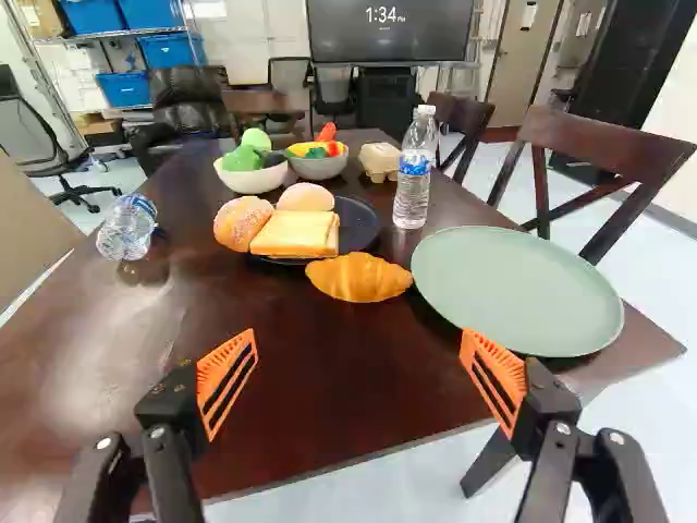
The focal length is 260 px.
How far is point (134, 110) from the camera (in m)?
2.730
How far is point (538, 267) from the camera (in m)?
0.376
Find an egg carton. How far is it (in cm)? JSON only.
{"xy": [380, 162], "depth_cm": 62.1}
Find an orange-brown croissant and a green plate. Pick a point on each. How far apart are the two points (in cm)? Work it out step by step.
Orange-brown croissant: pixel (359, 278), depth ≈ 32.0 cm
Green plate: pixel (518, 290), depth ≈ 34.1 cm
Gap in the image plane ≈ 21.0 cm
Depth gap = 34.1 - 32.0 = 2.1 cm
Total distance = sqrt(gap in the image plane^2 + depth gap^2) = sqrt(21.0^2 + 2.1^2) = 21.1 cm
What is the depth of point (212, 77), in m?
2.245
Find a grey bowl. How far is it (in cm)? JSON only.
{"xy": [318, 167], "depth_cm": 61.9}
